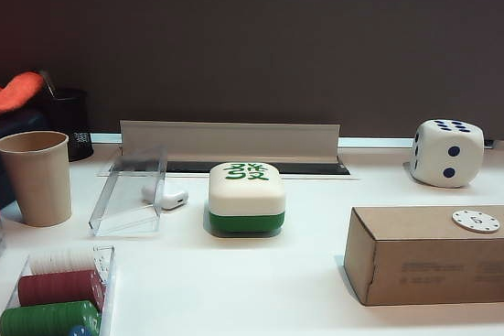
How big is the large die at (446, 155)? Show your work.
Real size ≈ 10.2 cm
Edge pixels: (442, 186), (452, 119)
Size in the image = sqrt((452 - 442)^2 + (186 - 119)^2) = 68 px
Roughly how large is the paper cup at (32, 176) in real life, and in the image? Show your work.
Real size ≈ 10.7 cm
Edge pixels: (31, 132), (35, 225)
Size in the image = sqrt((35 - 31)^2 + (225 - 132)^2) = 93 px
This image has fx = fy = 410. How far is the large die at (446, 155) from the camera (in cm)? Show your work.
Distance from the camera = focal length * real size / size in the image = 410 * 10.2 / 68 = 61.5 cm
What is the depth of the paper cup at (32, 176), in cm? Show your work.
Distance from the camera = focal length * real size / size in the image = 410 * 10.7 / 93 = 47.2 cm
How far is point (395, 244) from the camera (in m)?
0.34
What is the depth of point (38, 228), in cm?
47.8
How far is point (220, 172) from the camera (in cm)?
48.2
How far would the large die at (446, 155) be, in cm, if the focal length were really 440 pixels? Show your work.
Distance from the camera = focal length * real size / size in the image = 440 * 10.2 / 68 = 66.0 cm
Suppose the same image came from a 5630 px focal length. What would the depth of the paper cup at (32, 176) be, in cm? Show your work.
Distance from the camera = focal length * real size / size in the image = 5630 * 10.7 / 93 = 647.8 cm
